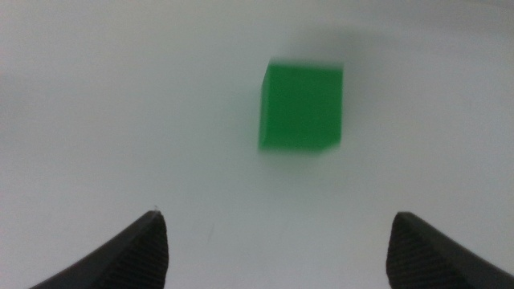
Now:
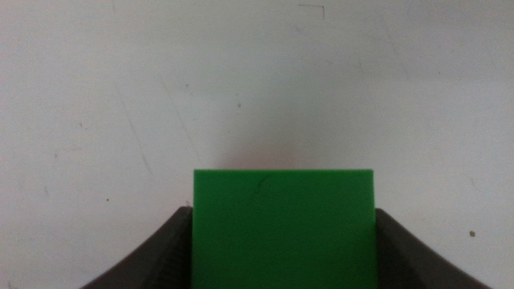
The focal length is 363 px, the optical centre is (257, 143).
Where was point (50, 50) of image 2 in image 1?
out of view
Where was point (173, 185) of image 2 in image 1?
out of view
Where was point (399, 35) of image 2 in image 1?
[264, 247]
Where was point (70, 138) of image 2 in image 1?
out of view
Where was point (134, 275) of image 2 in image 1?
on the gripper
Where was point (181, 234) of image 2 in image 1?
on the gripper
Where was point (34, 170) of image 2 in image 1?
out of view
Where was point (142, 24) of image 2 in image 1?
[57, 227]
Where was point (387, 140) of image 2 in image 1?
out of view
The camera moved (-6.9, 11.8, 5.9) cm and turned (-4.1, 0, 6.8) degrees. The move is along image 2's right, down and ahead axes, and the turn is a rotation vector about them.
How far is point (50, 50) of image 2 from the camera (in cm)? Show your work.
In image 1: out of view, so can't triangulate
Depth ≈ 18.7 cm
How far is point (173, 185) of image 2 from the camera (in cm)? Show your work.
In image 1: out of view, so can't triangulate
Depth ≈ 19.2 cm
